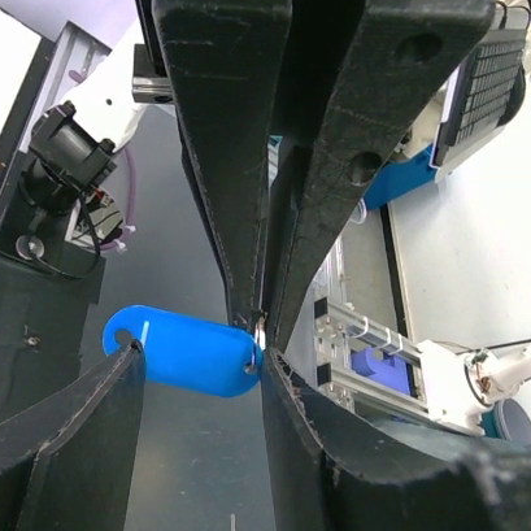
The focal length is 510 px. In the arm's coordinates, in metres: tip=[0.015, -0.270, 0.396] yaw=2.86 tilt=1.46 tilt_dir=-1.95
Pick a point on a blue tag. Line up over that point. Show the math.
Blue tag: pixel (191, 353)
Spot straight below the gripper: (199, 356)
Offset right in the picture ≈ -0.002 m
Offset up in the picture ≈ 0.000 m
Picture right, in the arm's axes = (cos(yaw), sin(yaw)) = (cos(2.86), sin(2.86)) = (-0.961, 0.278)
Picture up, in the arm's axes = (-sin(yaw), cos(yaw)) = (-0.278, -0.961)
Move = offset right · picture right + offset up · picture up = -0.002 · (-0.961, 0.278) + 0.000 · (-0.278, -0.961) = (0.002, -0.001) m
New position = tip + move = (0.015, -0.270) + (0.002, -0.001) = (0.017, -0.271) m
Length of the move = √(0.002² + (-0.001)²) = 0.002 m
Already lined up (within 0.02 m)? 0.002 < 0.02, so yes
